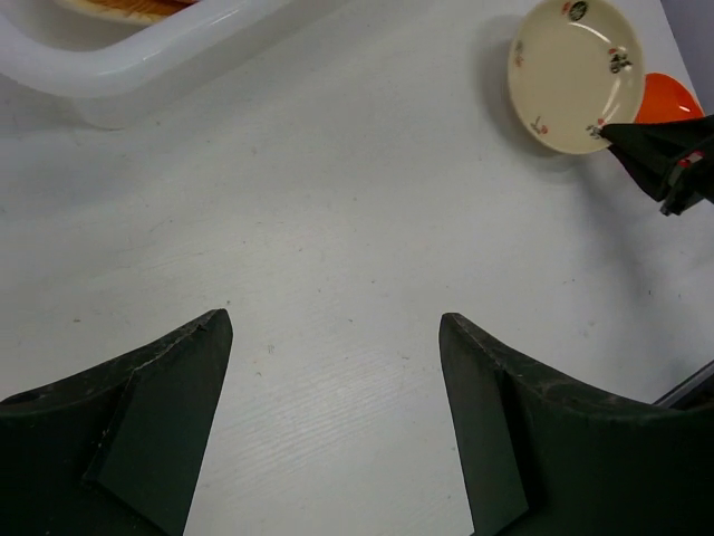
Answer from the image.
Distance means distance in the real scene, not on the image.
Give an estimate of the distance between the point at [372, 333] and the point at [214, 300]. Somewhere around 0.12m.
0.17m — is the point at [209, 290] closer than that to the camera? No
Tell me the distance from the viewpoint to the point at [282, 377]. Roughly 0.32m.
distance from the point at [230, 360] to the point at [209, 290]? Close to 0.05m.
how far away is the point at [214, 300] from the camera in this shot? Estimated at 0.31m.
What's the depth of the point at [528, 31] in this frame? 0.43m.
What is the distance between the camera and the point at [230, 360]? Roughly 0.31m from the viewpoint.
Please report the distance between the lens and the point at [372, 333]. 0.35m, roughly.
